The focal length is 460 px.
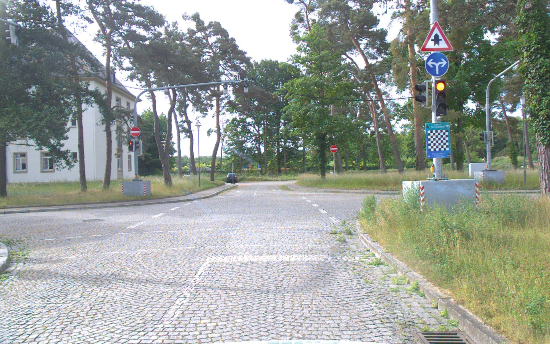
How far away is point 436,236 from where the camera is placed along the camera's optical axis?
760 centimetres

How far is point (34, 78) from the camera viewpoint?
86.3ft

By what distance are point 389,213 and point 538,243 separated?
347 centimetres

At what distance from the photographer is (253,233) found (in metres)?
11.4

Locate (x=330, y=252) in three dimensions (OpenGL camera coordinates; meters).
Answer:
(0.97, -1.51, -8.79)

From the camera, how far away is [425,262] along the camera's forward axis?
667 centimetres

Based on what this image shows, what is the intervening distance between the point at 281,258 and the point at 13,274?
4604 mm

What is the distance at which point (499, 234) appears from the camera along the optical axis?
7.45m

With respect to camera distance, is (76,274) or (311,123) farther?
(311,123)

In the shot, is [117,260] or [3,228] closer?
[117,260]

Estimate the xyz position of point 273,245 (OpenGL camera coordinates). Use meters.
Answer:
(-0.13, -1.50, -9.58)

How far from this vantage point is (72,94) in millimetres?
25794

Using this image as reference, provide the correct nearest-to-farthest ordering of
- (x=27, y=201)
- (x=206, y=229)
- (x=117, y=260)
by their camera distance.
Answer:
(x=117, y=260)
(x=206, y=229)
(x=27, y=201)

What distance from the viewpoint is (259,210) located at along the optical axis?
18066 mm

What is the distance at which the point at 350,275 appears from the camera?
675cm

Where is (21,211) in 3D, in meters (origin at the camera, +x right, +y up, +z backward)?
(-12.06, -1.87, -21.65)

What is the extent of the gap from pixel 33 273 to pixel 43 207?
17.4 meters

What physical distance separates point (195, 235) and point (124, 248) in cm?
198

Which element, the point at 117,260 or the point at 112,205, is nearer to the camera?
the point at 117,260

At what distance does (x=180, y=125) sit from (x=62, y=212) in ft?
93.6

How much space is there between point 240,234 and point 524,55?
29.5ft

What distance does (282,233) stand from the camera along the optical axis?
11.3m

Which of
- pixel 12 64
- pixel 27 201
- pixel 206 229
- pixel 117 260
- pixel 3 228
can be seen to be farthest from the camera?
pixel 12 64
